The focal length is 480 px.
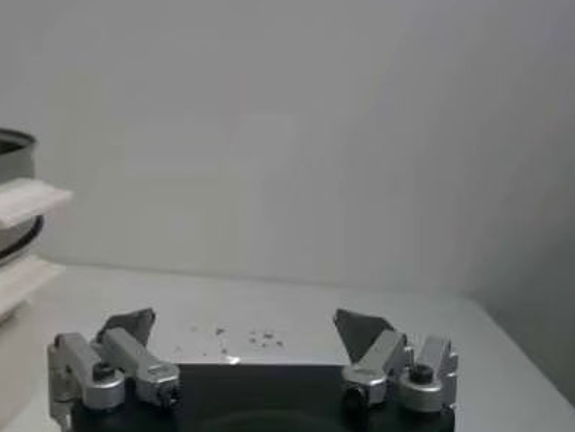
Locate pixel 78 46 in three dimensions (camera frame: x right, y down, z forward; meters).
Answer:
(-0.282, -0.229, 0.609)

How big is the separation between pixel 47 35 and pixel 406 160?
20.06 inches

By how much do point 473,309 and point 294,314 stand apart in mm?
253

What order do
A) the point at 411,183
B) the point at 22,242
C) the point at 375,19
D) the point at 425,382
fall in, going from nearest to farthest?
the point at 425,382
the point at 22,242
the point at 375,19
the point at 411,183

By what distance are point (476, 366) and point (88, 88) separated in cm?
58.9

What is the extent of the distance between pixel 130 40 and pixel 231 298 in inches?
14.55

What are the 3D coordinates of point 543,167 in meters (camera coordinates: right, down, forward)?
(0.327, -0.063, 0.664)

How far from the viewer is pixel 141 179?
2.152ft

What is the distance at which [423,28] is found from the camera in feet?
2.005

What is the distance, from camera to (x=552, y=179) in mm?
668

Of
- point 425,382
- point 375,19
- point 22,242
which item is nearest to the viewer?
point 425,382

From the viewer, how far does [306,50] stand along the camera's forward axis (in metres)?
0.615

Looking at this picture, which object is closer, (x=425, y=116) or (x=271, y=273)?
(x=425, y=116)

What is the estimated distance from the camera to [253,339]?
1.817ft

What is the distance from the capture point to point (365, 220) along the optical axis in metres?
0.679

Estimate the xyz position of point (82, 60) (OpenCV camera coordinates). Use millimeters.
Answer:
(-278, -210, 614)

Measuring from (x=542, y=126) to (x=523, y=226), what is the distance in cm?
13.2

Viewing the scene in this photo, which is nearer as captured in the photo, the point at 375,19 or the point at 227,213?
the point at 375,19

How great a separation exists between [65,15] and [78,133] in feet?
0.518

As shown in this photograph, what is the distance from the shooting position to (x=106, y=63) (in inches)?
24.22

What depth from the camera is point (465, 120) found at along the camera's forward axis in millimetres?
644

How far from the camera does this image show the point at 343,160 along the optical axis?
2.148ft
